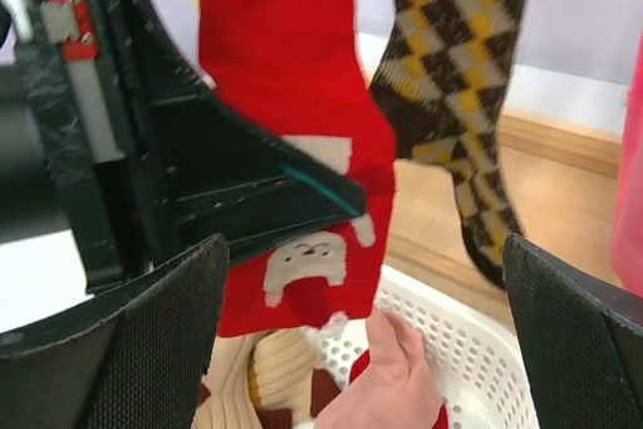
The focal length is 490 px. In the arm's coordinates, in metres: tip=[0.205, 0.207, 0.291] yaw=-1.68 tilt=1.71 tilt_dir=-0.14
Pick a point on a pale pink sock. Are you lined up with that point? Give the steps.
Pale pink sock: at (372, 418)
Going straight down, the gripper lands: below the image
Gap right in the image: about -0.036 m
Gap up in the image: about 0.052 m
Image right, in the arm's axes = (cos(yaw), sin(yaw)) = (cos(-1.68), sin(-1.68)) = (-0.109, -0.994)
Image up, in the arm's axes = (-sin(yaw), cos(yaw)) = (0.994, -0.109)
Move = gap right * image right + gap up * image up = -0.036 * (-0.109, -0.994) + 0.052 * (0.994, -0.109) = (0.056, 0.030) m
New position = tip + move = (0.205, 0.207) + (0.056, 0.030) = (0.261, 0.237) m
Distance to move = sqrt(0.056^2 + 0.030^2) = 0.064 m
Lined up (within 0.02 m)? 0.064 >= 0.02, so no
